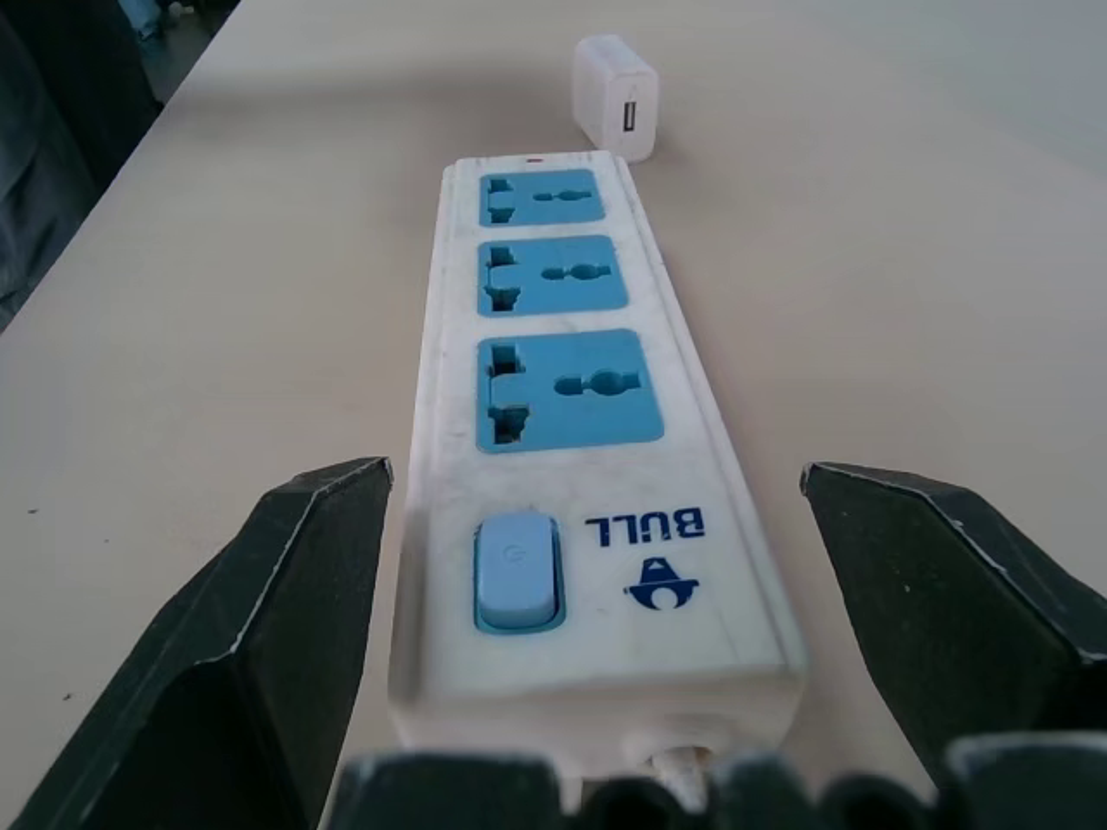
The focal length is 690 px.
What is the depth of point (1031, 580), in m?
0.063
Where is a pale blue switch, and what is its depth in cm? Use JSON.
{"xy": [516, 569], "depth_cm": 9.8}
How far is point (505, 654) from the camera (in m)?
0.091
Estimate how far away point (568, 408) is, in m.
0.127
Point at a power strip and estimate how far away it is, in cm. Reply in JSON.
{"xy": [578, 519], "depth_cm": 10.7}
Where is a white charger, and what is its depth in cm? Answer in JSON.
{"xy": [614, 95], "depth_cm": 26.6}
